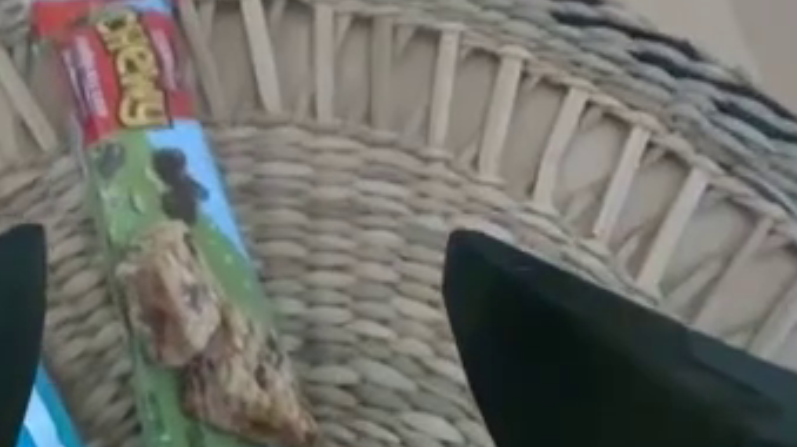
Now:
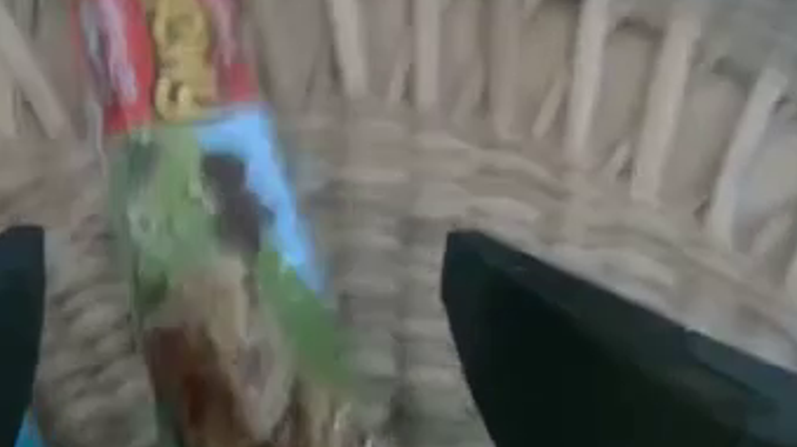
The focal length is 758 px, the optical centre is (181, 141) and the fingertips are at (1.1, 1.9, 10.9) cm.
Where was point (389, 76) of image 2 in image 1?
[296, 96]
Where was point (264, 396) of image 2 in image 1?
[201, 318]
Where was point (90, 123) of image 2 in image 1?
[72, 136]
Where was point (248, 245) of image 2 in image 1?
[192, 221]
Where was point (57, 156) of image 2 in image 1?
[48, 163]
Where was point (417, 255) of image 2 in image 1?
[321, 226]
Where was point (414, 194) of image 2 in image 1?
[317, 181]
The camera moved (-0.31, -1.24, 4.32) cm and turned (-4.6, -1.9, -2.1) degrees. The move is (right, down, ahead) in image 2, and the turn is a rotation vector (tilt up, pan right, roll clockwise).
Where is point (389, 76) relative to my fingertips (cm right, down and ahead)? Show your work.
Same point in image 1: (296, 96)
Lens distortion: small
Corrected for the turn = (296, 96) rotated by (4.6, 1.9, 2.1) degrees = (326, 39)
Disparity in x = 326 - 389 = -63 px
Pixels from centre = 326 - 181 = 145 px
Depth = (focal length · move right - pixels from centre · move ahead) / disparity = (758 · (-0.31) - 145 · 4.32) / (-63) = (-234.98 - 626.4) / (-63) = -861.38 / (-63) = 13.7 cm
Right of the camera = (x - centre x) · depth / focal length = (389 - 181) · 13.7 / 758 = 3.8 cm
Down from the camera = (y - centre y) · depth / focal length = (76 - 141) · 13.7 / 758 = -1.2 cm
From the fingertips = (right, down, depth) - fingertips = (3.8, -1.2, 13.7) - (1.1, 1.9, 10.9) = (2.7, -3.1, 2.8) cm
Between the fingers? no
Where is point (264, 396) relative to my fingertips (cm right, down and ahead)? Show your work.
Same point in image 1: (201, 318)
Lens distortion: small
Corrected for the turn = (201, 318) rotated by (4.6, 1.9, 2.1) degrees = (220, 256)
Disparity in y = 256 - 396 = -140 px
Pixels from centre = 256 - 141 = 115 px
Depth = (focal length · move down - pixels from centre · move ahead) / disparity = (758 · (-1.24) - 115 · 4.32) / (-140) = (-939.92 - 496.8) / (-140) = -1436.72 / (-140) = 10.3 cm
Right of the camera = (x - centre x) · depth / focal length = (264 - 181) · 10.3 / 758 = 1.1 cm
Down from the camera = (y - centre y) · depth / focal length = (396 - 141) · 10.3 / 758 = 3.5 cm
From the fingertips = (right, down, depth) - fingertips = (1.1, 3.5, 10.3) - (1.1, 1.9, 10.9) = (0.0, 1.6, -0.6) cm
Between the fingers? maybe
